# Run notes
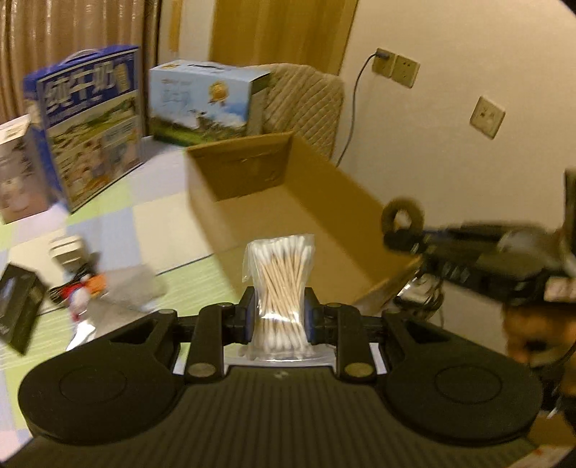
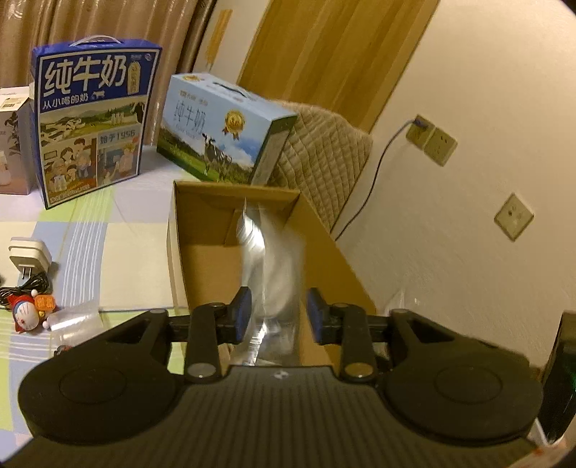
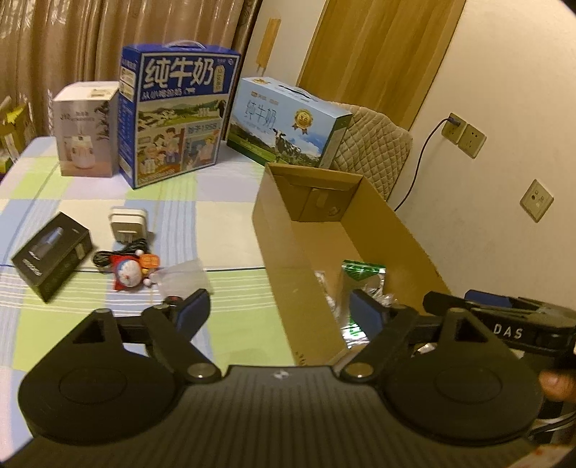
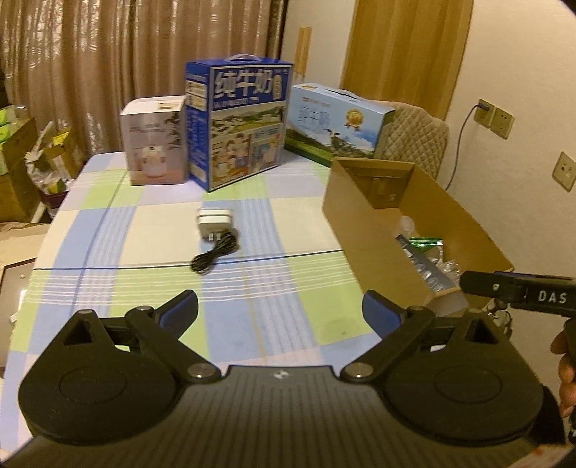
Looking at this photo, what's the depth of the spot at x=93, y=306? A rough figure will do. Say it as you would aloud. thirty-three centimetres
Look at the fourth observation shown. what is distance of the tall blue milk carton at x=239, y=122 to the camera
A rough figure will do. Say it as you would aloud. fifty-three centimetres
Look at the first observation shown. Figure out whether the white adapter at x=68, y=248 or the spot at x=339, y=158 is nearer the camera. the white adapter at x=68, y=248
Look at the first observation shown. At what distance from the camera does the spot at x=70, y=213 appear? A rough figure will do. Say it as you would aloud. forty-one centimetres
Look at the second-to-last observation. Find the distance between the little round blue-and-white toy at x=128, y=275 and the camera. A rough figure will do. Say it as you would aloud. thirty-two centimetres
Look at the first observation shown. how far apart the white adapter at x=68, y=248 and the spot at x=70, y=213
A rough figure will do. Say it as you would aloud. sixteen centimetres
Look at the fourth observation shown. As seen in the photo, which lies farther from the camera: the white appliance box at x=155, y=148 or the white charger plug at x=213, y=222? the white appliance box
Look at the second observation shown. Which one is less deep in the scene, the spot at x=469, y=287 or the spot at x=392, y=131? the spot at x=469, y=287
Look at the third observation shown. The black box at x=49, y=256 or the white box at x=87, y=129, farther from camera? the white box
